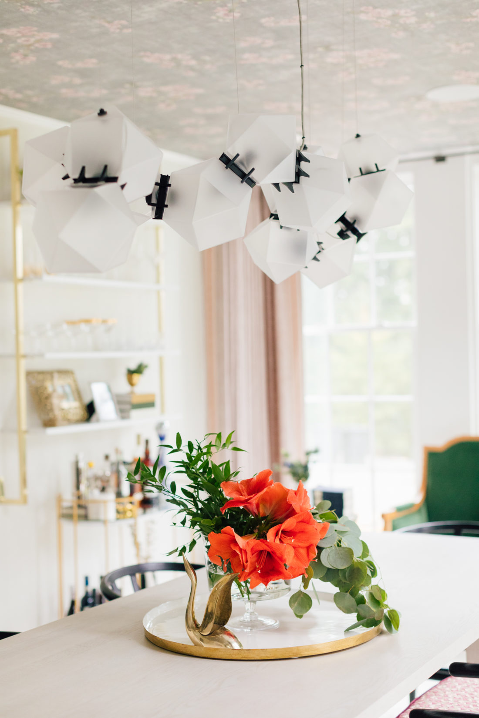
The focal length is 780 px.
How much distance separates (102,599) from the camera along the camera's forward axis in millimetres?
3803

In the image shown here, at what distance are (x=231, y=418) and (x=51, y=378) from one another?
1485mm

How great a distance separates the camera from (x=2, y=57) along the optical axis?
121 inches

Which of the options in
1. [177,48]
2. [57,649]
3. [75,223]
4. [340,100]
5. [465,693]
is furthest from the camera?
[340,100]

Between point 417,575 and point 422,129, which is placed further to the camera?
point 422,129

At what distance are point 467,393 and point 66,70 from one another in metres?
2.98

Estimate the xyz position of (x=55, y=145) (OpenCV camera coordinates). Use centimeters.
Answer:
(-39, -45, 163)

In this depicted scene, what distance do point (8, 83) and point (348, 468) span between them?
10.6 feet

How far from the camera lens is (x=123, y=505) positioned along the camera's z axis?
3918 mm

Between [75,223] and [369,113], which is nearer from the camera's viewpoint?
[75,223]

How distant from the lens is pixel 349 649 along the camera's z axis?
1761mm

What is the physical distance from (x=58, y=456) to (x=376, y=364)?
2.23 m

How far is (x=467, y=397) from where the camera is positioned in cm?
478

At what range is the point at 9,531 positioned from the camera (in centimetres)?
372

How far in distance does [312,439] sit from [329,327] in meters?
0.78

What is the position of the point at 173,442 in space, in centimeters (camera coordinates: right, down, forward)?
(-41, 51, 479)

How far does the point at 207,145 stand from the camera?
457 cm

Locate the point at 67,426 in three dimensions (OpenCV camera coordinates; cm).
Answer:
(-83, 33, 377)

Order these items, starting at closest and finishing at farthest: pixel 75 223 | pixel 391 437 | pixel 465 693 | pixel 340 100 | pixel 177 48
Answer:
pixel 75 223
pixel 465 693
pixel 177 48
pixel 340 100
pixel 391 437

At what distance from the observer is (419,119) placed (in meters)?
4.15

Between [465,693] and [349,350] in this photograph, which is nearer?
[465,693]

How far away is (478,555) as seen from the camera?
2.58m

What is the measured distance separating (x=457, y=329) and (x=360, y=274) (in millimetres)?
777
